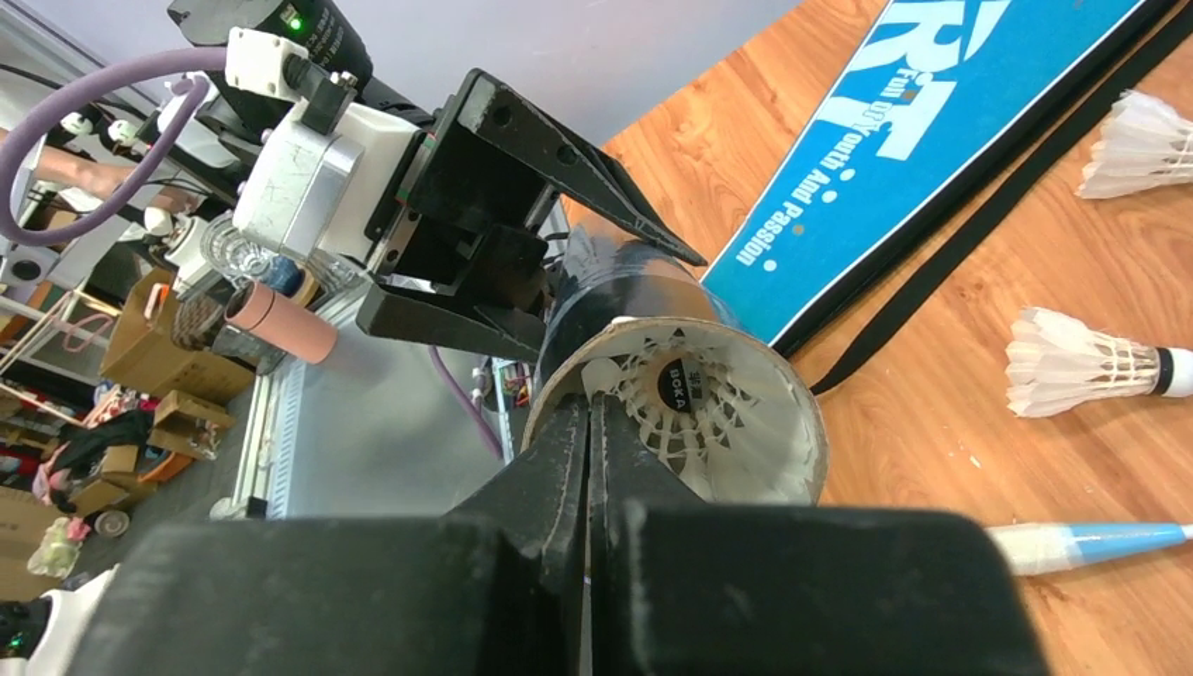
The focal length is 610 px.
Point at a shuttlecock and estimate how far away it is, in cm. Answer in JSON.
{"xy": [1141, 161], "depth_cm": 35.7}
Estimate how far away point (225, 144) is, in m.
0.337
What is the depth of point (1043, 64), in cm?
44.8
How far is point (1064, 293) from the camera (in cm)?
38.2
